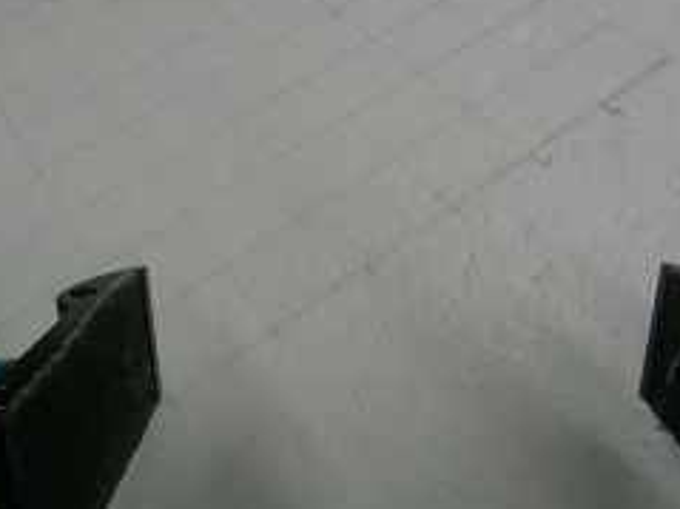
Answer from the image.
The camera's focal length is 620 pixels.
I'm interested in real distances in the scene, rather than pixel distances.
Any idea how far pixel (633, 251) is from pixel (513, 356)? 35 mm
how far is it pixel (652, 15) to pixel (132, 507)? 171 mm
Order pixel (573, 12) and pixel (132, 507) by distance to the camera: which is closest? Pixel (132, 507)
